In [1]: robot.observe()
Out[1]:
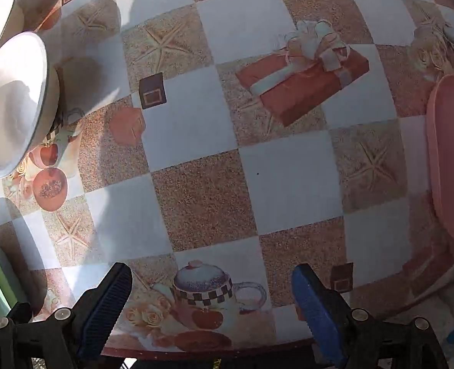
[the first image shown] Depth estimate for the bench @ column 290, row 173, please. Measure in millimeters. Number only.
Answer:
173
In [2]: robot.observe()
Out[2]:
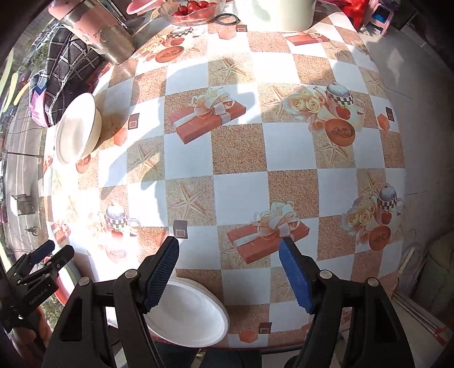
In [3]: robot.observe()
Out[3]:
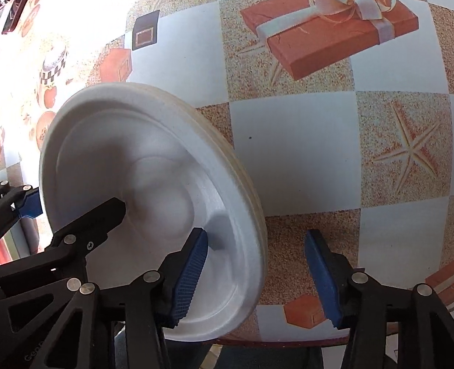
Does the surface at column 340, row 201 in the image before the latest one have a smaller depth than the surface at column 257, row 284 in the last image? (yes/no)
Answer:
No
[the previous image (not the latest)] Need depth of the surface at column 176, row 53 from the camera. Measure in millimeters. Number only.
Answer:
216
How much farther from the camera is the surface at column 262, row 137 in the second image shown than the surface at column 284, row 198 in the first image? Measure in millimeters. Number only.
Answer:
33
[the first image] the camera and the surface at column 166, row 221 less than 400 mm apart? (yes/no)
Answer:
Yes
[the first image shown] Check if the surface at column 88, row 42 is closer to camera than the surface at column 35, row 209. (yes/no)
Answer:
Yes
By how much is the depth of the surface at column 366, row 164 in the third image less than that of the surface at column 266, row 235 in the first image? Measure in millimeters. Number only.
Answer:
86
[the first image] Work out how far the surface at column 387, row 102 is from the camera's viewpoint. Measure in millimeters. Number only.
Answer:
156
